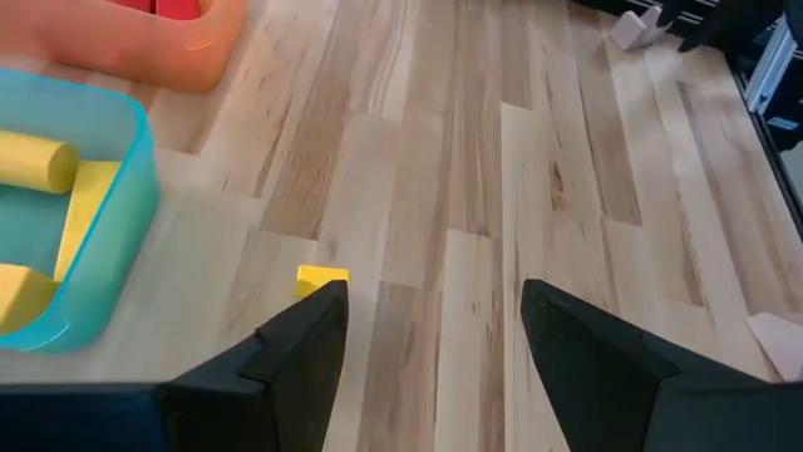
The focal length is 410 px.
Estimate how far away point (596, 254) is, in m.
0.318
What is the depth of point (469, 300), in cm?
27.2
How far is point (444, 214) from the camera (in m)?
0.298
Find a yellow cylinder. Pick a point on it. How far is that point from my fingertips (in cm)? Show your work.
Where the fingertips would meet: at (442, 300), depth ≈ 11.0 cm
Yellow cylinder: at (38, 158), depth ≈ 21.7 cm
Ahead = object depth − fingertip depth = 21.7 − 11.0 = 10.7 cm
Right of the fingertips ≈ -20.8 cm
Down from the fingertips ≈ -5.7 cm
Straight-line distance = √(ahead² + right² + down²) = √(10.7² + (-20.8)² + (-5.7)²) = 24.1 cm
